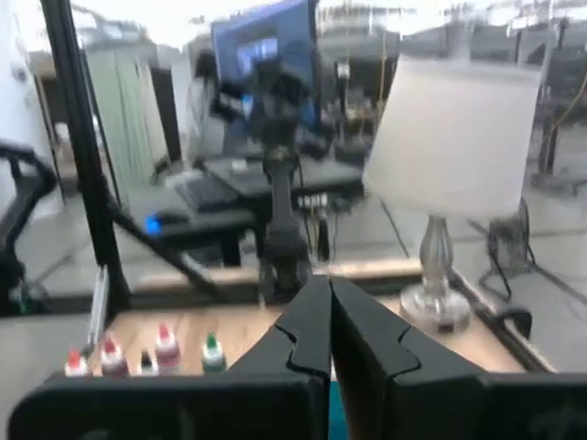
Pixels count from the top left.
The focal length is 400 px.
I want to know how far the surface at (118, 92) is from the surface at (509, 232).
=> Just about 3.81 m.
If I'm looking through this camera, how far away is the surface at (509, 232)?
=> Estimated at 2.73 m.
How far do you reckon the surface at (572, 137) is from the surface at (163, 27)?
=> Roughly 4.61 m.
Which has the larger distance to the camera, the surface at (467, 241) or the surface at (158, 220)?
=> The surface at (467, 241), it's more distant.
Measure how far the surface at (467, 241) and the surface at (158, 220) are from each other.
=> 2.82 m or so.
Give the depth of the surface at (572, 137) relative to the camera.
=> Looks like 4.43 m.
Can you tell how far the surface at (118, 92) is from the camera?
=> Its depth is about 4.04 m.
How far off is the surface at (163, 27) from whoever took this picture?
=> Depth: 4.09 m.
